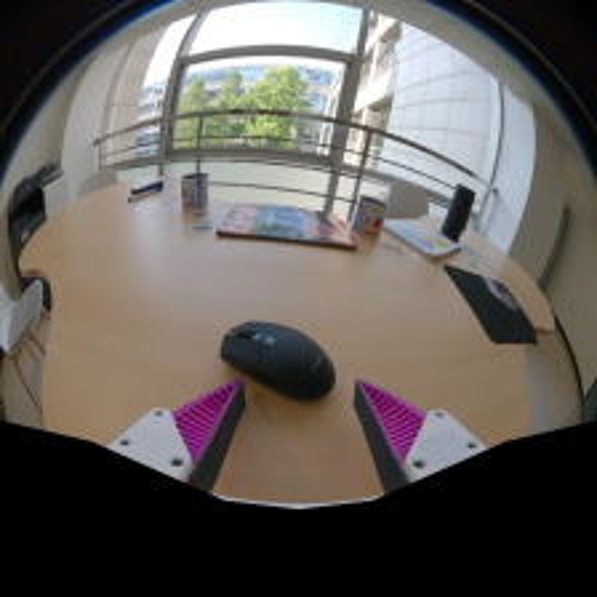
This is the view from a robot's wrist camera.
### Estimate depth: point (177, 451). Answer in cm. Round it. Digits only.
7

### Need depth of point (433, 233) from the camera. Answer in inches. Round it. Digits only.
25

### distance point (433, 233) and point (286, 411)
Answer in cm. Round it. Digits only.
71

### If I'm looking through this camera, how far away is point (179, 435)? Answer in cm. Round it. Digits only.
8

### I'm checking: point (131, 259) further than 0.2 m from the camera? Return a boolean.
True

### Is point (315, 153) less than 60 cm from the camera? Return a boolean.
False

